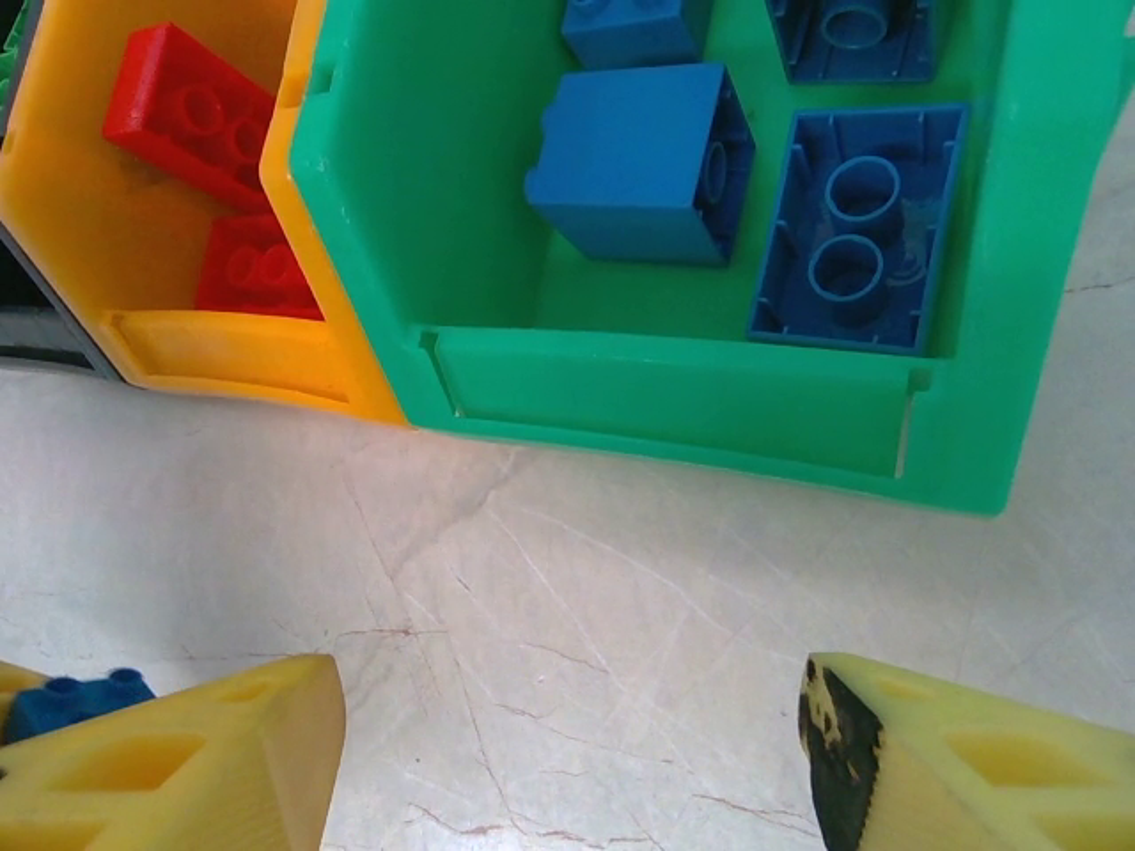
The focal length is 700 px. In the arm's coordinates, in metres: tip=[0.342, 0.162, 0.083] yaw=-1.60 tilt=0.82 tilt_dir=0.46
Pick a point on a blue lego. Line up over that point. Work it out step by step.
Blue lego: at (641, 176)
Where the gripper would land: (715, 654)
Error right in the picture ≈ 0.002 m
Error up in the picture ≈ 0.096 m
Picture right, in the arm's axes = (cos(yaw), sin(yaw)) = (cos(-1.60), sin(-1.60)) = (-0.029, -1.000)
Picture up, in the arm's axes = (-sin(yaw), cos(yaw)) = (1.000, -0.029)
Move = error right × picture right + error up × picture up = 0.002 × (-0.029, -1.000) + 0.096 × (1.000, -0.029) = (0.096, -0.005) m
Goal = tip + move = (0.342, 0.162) + (0.096, -0.005) = (0.438, 0.157) m
Length of the move = √(0.096² + (-0.005)²) = 0.096 m
Lined up before moving (within 0.02 m)? 0.096 ≥ 0.02, so no
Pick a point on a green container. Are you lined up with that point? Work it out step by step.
Green container: at (509, 337)
Where the gripper would land: (715, 654)
Error right in the picture ≈ -0.024 m
Error up in the picture ≈ 0.062 m
Picture right, in the arm's axes = (cos(yaw), sin(yaw)) = (cos(-1.60), sin(-1.60)) = (-0.029, -1.000)
Picture up, in the arm's axes = (-sin(yaw), cos(yaw)) = (1.000, -0.029)
Move = error right × picture right + error up × picture up = -0.024 × (-0.029, -1.000) + 0.062 × (1.000, -0.029) = (0.063, 0.022) m
Goal = tip + move = (0.342, 0.162) + (0.063, 0.022) = (0.405, 0.184) m
Length of the move = √(0.063² + 0.022²) = 0.067 m
Lined up (within 0.02 m)? 0.067 ≥ 0.02, so no
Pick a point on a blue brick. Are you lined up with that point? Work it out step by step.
Blue brick: at (609, 34)
Where the gripper would land: (715, 654)
Error right in the picture ≈ -0.009 m
Error up in the picture ≈ 0.147 m
Picture right, in the arm's axes = (cos(yaw), sin(yaw)) = (cos(-1.60), sin(-1.60)) = (-0.029, -1.000)
Picture up, in the arm's axes = (-sin(yaw), cos(yaw)) = (1.000, -0.029)
Move = error right × picture right + error up × picture up = -0.009 × (-0.029, -1.000) + 0.147 × (1.000, -0.029) = (0.147, 0.005) m
Goal = tip + move = (0.342, 0.162) + (0.147, 0.005) = (0.489, 0.167) m
Length of the move = √(0.147² + 0.005²) = 0.147 m
Lined up (within 0.02 m)? 0.147 ≥ 0.02, so no
